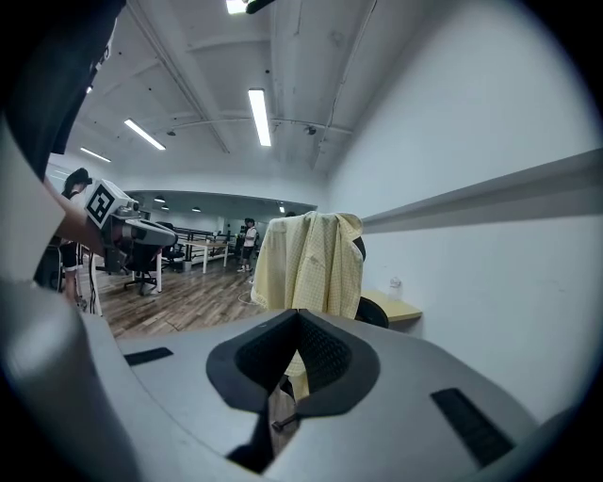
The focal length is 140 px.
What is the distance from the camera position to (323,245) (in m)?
0.289

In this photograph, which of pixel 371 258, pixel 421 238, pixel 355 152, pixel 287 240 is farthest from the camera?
pixel 355 152

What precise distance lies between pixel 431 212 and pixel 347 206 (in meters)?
1.432

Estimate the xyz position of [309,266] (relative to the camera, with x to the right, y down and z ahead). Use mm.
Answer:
(15, 51, 276)

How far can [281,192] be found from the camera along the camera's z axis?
3.646 meters

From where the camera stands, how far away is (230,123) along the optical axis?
2298 millimetres

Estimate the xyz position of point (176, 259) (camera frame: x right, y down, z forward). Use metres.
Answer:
(-3.474, 0.511, 3.183)

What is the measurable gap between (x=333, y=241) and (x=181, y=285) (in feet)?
10.820

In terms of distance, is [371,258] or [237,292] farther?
[237,292]

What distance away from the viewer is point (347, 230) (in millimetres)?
292

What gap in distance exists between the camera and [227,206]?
16.717ft

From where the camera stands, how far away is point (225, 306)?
1.983 meters

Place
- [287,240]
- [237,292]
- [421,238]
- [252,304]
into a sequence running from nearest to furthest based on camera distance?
[287,240]
[421,238]
[252,304]
[237,292]

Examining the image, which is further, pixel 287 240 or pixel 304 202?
pixel 304 202

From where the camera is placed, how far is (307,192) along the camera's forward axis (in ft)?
12.103

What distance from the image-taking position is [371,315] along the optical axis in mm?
278

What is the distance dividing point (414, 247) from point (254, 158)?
4094 millimetres

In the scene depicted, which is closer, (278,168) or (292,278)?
(292,278)

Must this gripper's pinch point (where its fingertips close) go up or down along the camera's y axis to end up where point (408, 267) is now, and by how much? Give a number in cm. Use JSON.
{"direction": "down", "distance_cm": 16.1}

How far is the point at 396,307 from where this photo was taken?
0.885 m

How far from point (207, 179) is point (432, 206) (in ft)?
15.468

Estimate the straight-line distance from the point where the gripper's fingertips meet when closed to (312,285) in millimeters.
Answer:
168

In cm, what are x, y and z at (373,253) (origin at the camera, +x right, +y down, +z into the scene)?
(81.6, 14.6, 152.0)

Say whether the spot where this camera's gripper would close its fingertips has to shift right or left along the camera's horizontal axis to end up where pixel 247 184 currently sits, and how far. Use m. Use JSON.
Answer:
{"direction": "left", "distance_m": 1.471}

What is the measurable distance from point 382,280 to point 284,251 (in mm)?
1302

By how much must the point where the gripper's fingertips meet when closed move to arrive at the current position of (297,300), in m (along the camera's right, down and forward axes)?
(-0.002, 0.065, 0.162)

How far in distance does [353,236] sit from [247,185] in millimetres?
3937
